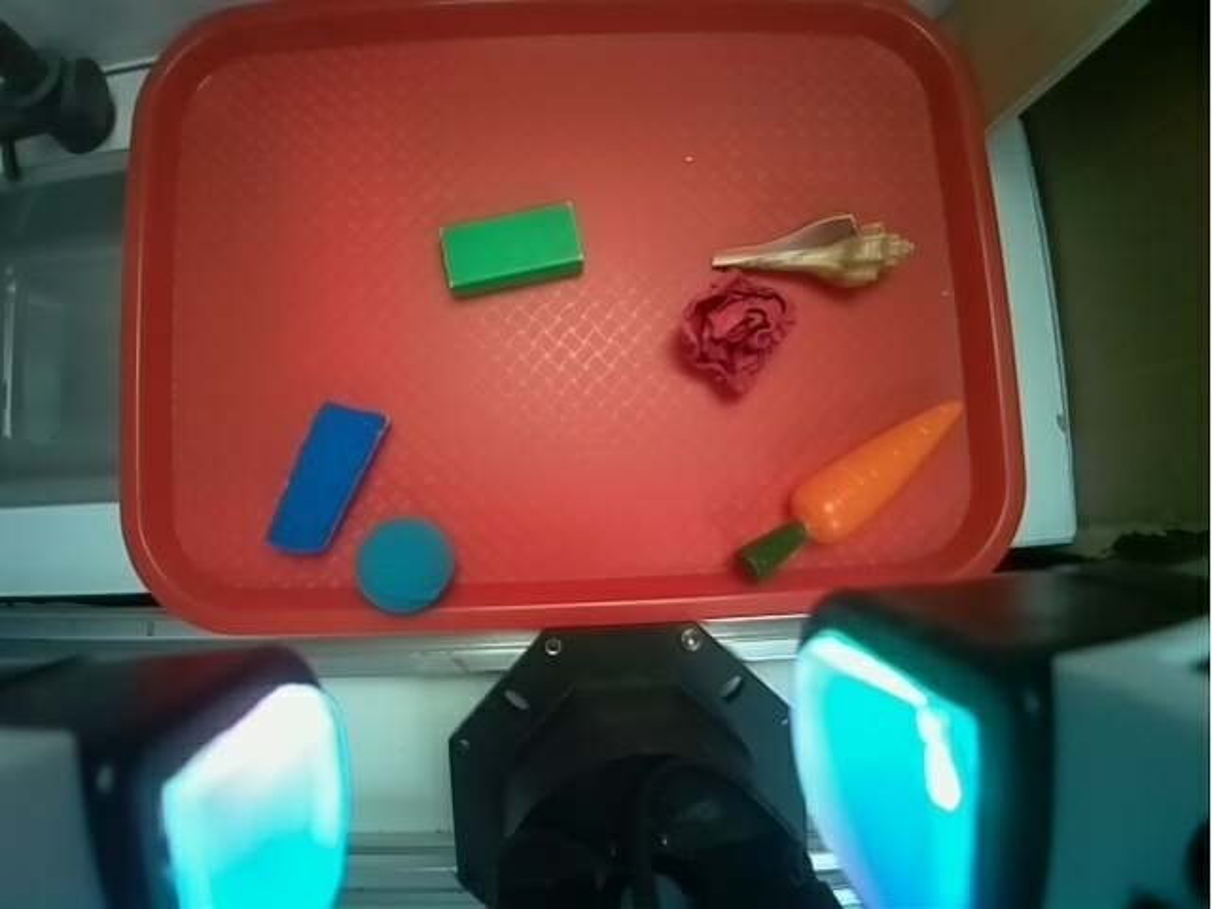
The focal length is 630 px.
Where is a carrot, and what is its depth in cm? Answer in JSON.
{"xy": [862, 489], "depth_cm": 27.0}
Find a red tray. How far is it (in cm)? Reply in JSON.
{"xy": [570, 78], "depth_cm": 29.7}
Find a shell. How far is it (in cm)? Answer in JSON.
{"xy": [819, 249], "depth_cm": 28.4}
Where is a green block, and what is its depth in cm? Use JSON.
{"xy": [508, 249], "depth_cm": 28.2}
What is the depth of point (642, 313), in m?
0.291
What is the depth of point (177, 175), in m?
0.291
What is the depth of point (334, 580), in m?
0.280
